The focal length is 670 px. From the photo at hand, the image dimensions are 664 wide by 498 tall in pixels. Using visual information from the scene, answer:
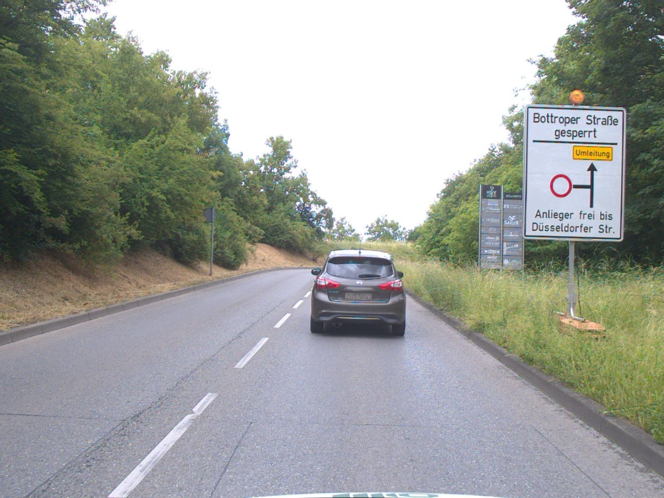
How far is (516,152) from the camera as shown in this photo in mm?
32032

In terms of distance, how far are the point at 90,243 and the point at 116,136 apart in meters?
6.95

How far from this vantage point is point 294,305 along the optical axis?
18593mm

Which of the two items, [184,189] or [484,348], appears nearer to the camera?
[484,348]

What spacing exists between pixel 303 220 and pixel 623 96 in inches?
2119

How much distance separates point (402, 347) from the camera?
11.0m

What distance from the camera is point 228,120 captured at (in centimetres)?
4554

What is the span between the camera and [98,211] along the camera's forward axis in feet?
57.3

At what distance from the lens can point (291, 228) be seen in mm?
60692

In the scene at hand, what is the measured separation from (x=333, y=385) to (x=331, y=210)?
64.5 meters

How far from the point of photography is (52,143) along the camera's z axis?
49.7 feet

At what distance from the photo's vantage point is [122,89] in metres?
25.8

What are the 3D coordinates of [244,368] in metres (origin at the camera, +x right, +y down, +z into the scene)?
(-1.13, 1.47, 8.73)

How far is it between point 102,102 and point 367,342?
698 inches

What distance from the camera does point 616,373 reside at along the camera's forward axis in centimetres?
629

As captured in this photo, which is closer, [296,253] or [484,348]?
[484,348]

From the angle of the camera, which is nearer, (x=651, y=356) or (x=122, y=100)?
(x=651, y=356)

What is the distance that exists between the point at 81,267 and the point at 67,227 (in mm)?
1347

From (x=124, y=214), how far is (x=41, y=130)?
7.62 meters

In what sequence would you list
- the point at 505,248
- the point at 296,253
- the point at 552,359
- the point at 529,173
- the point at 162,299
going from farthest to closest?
the point at 296,253 → the point at 505,248 → the point at 162,299 → the point at 529,173 → the point at 552,359

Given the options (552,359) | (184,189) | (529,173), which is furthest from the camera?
(184,189)

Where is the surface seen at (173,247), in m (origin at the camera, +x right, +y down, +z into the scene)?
(-7.22, -0.04, 30.73)

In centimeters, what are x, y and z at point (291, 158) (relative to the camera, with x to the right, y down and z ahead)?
(-428, -908, 7056)
